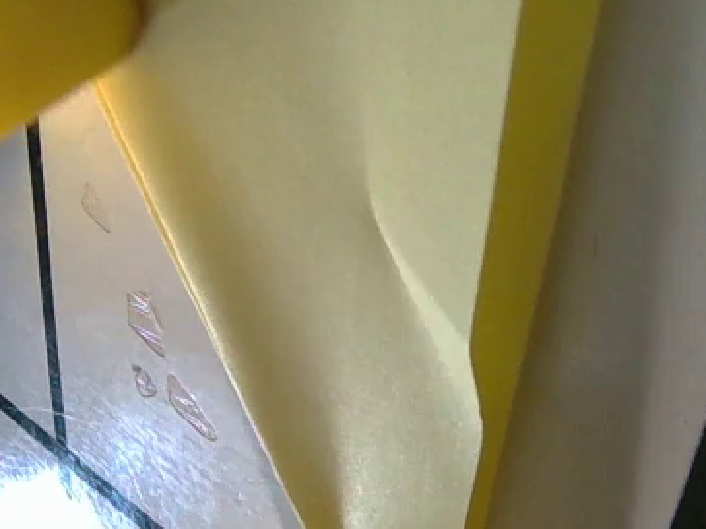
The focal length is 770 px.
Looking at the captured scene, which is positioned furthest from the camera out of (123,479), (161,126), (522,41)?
(123,479)

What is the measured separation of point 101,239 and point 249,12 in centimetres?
4.6

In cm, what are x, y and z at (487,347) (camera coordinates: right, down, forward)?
(1.2, 0.7, 6.7)

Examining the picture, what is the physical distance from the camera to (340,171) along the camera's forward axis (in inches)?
2.84

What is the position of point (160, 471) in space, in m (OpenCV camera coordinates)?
(-0.029, 0.031, 0.112)

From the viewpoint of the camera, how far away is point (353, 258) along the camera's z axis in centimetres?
7.4

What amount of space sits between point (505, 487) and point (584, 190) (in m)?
0.029

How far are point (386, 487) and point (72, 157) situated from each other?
65 mm

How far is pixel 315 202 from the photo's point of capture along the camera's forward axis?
2.97 inches

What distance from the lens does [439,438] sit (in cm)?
7.2

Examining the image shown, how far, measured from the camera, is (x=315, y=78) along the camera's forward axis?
7.2 centimetres

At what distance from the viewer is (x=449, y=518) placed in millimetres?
74

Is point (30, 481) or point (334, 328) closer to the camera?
point (334, 328)

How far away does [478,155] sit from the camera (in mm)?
62

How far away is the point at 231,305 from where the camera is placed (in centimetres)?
8.8

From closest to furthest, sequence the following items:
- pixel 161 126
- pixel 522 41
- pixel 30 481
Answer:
pixel 522 41
pixel 161 126
pixel 30 481

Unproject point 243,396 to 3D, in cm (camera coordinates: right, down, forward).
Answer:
(-1.3, 1.6, 9.1)

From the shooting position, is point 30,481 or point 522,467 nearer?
point 522,467

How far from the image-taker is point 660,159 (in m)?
0.056

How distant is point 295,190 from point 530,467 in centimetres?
3.4

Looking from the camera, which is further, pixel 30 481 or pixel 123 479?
pixel 30 481

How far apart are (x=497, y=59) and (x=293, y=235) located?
0.028 metres
